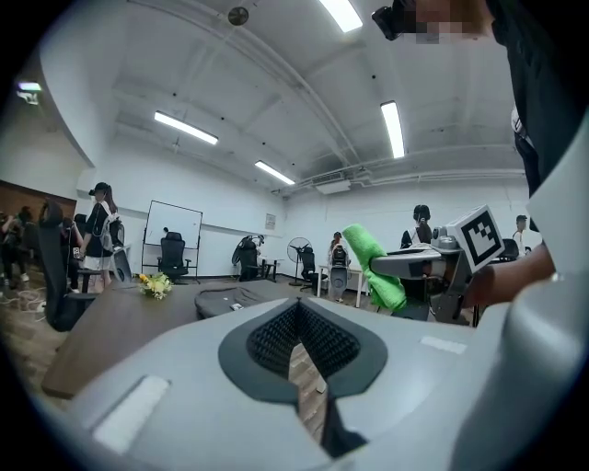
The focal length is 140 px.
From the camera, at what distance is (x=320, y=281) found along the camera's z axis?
113.19 inches

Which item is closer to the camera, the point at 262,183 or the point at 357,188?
the point at 357,188

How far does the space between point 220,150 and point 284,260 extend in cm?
383.4

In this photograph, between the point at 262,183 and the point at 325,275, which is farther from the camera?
the point at 262,183

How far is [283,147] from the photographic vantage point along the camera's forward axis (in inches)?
114.56

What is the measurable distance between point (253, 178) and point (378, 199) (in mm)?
3512

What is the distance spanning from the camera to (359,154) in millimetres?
2940

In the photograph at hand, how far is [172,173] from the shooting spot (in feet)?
7.908

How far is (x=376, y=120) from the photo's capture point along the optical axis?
195.3cm

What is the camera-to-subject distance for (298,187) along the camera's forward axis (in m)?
4.008

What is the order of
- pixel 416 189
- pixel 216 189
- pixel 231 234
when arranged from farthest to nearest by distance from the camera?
pixel 231 234
pixel 216 189
pixel 416 189

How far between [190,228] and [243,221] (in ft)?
4.942

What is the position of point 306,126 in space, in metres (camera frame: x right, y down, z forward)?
(0.186, -2.049, 2.310)

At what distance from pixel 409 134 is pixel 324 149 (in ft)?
5.964

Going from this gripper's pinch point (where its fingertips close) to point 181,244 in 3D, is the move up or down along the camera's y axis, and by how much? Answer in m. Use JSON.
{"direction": "down", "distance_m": 0.197}

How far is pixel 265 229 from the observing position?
450.1cm

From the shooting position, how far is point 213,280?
3.109 meters

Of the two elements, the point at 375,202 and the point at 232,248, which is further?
the point at 232,248

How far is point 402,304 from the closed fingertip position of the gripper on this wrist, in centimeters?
13.5

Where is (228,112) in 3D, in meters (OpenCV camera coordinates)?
(-1.236, -2.184, 1.919)

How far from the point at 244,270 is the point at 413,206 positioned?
3.837 meters

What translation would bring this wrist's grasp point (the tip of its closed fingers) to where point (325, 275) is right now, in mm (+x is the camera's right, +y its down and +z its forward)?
(692, 1006, 3127)

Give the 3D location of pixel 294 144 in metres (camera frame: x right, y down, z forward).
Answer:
(-0.033, -1.959, 2.819)

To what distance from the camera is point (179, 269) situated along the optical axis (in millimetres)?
2088

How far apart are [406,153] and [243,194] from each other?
426.1 cm

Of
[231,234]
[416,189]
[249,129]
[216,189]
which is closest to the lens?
[249,129]

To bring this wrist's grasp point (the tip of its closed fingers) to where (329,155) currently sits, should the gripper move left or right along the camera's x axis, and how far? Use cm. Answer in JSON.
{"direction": "right", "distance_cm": 79.7}
